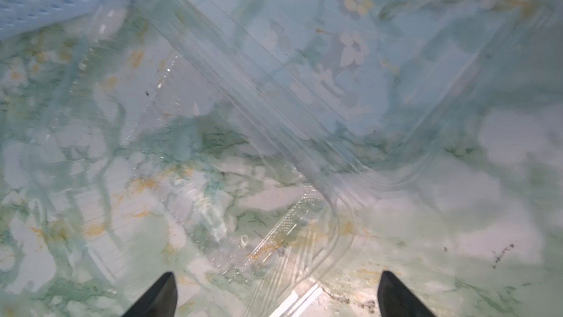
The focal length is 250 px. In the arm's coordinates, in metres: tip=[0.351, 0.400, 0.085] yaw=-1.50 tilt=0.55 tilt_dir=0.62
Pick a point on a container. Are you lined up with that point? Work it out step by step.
Container: pixel (248, 140)
Spot straight below the gripper: (305, 227)
Offset right in the picture ≈ -0.039 m
Offset up in the picture ≈ 0.052 m
Picture right, in the arm's axes = (cos(yaw), sin(yaw)) = (cos(-1.50), sin(-1.50)) = (0.071, -0.997)
Picture up, in the arm's axes = (-sin(yaw), cos(yaw)) = (0.997, 0.071)
Move = offset right × picture right + offset up × picture up = -0.039 × (0.071, -0.997) + 0.052 × (0.997, 0.071) = (0.049, 0.043) m
Goal = tip + move = (0.351, 0.400) + (0.049, 0.043) = (0.400, 0.443) m
Length of the move = √(0.049² + 0.043²) = 0.065 m
Lined up (within 0.02 m)? 0.065 ≥ 0.02, so no
